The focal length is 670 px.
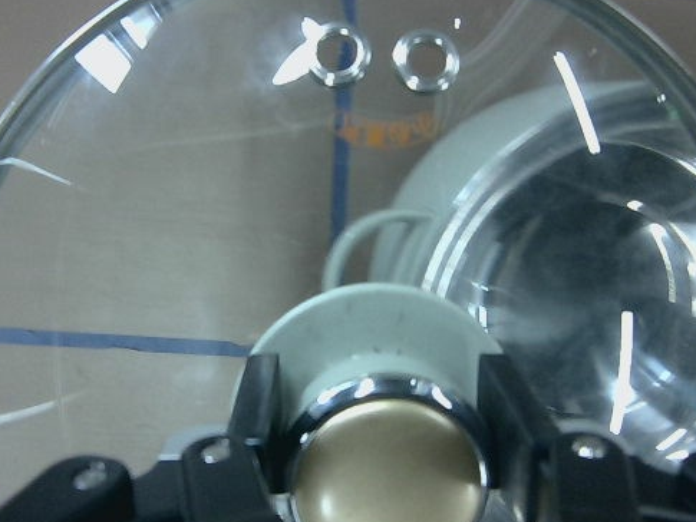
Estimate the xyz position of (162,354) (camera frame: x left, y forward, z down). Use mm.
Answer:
(120, 437, 61)

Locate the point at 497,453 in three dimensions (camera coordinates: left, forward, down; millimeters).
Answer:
(-31, 143, 40)

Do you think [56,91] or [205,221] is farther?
[205,221]

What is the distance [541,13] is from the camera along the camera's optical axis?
0.18m

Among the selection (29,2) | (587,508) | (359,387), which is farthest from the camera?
(29,2)

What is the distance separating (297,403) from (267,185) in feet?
0.91

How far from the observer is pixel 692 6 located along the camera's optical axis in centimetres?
39.8

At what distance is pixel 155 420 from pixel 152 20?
28.0cm

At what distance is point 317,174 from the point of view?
15.99 inches

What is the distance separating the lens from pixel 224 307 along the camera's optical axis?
440mm

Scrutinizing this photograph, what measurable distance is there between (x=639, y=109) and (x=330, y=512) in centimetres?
13.9

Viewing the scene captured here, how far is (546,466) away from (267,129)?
28.3 cm

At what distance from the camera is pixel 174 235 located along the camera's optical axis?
41.2 centimetres

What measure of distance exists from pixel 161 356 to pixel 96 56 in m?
0.29

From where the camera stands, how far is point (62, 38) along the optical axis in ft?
1.26

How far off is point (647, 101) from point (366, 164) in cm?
22.7

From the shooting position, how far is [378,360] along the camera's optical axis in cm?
14.2

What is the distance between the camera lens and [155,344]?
43.3 centimetres

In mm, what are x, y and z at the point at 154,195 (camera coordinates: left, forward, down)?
(114, 391, -38)

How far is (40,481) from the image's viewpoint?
4.04 inches

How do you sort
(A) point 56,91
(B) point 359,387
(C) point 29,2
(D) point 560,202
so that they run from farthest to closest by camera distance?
(C) point 29,2 → (D) point 560,202 → (A) point 56,91 → (B) point 359,387

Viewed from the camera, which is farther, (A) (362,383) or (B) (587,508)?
(A) (362,383)

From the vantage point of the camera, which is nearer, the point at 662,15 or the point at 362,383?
the point at 362,383
